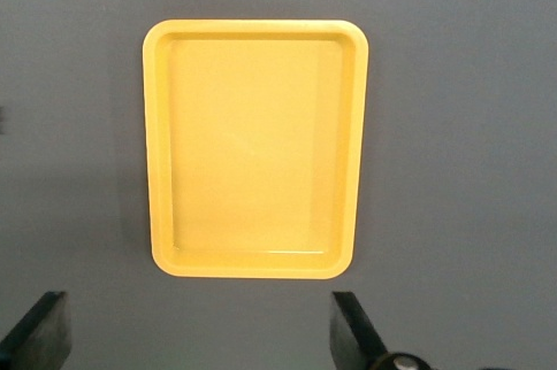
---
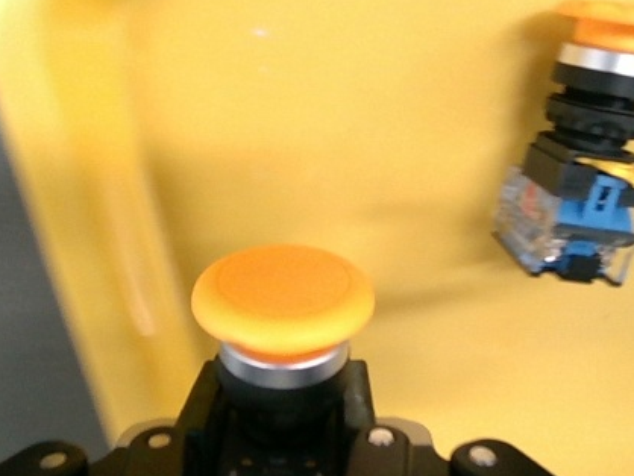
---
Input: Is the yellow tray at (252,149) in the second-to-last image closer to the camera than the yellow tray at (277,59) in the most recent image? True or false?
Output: False
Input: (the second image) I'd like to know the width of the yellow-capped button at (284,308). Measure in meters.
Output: 0.041 m
